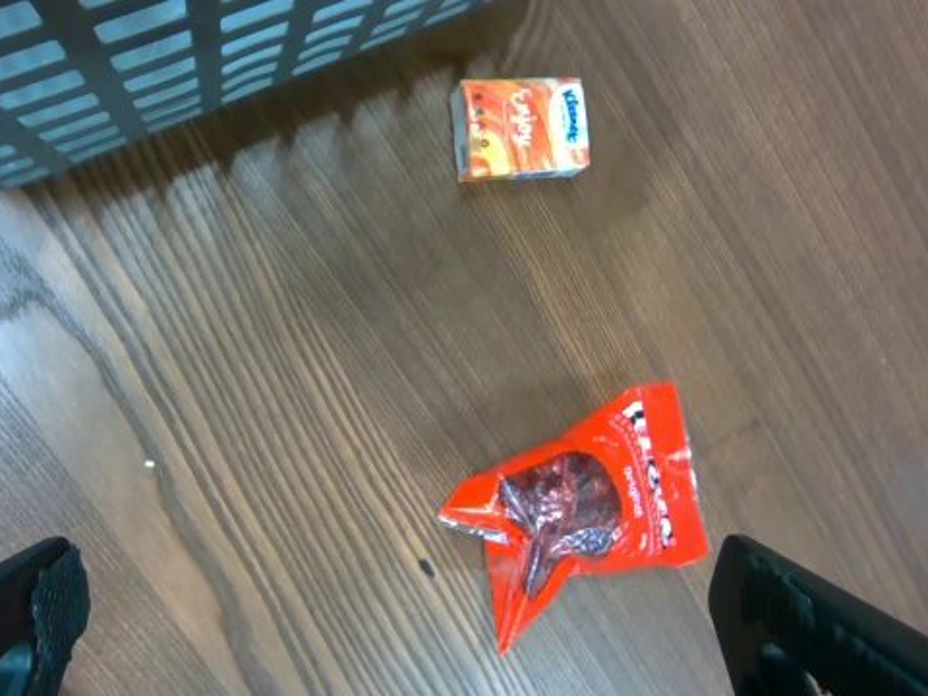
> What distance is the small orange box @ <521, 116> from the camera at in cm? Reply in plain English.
The small orange box @ <521, 116> sits 34.6 cm from the camera.
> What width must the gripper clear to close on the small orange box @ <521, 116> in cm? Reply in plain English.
The breadth of the small orange box @ <521, 116> is about 5.2 cm.
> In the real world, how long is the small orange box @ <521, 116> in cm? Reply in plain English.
Measured end to end, the small orange box @ <521, 116> is approximately 7.7 cm.
